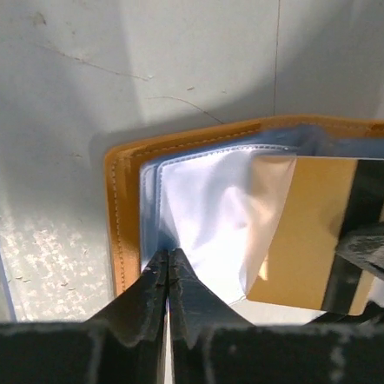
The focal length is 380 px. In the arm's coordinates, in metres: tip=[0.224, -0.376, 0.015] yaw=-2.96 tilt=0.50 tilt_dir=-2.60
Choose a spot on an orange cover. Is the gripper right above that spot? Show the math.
Orange cover: at (117, 209)
Going straight down, the gripper lands at: (157, 244)
Gap right in the image ≈ -0.017 m
Gap up in the image ≈ 0.026 m
Image right, in the arm's axes = (cos(yaw), sin(yaw)) = (cos(-2.96), sin(-2.96)) = (-0.984, -0.181)
Image up, in the arm's axes = (-sin(yaw), cos(yaw)) = (0.181, -0.984)
Move = gap right × image right + gap up × image up = -0.017 × (-0.984, -0.181) + 0.026 × (0.181, -0.984) = (0.021, -0.023) m
Goal = tip + move = (0.224, -0.376) + (0.021, -0.023) = (0.245, -0.399) m
Length of the move = √(0.021² + (-0.023)²) = 0.031 m
Lined up (within 0.02 m)? 0.031 ≥ 0.02, so no
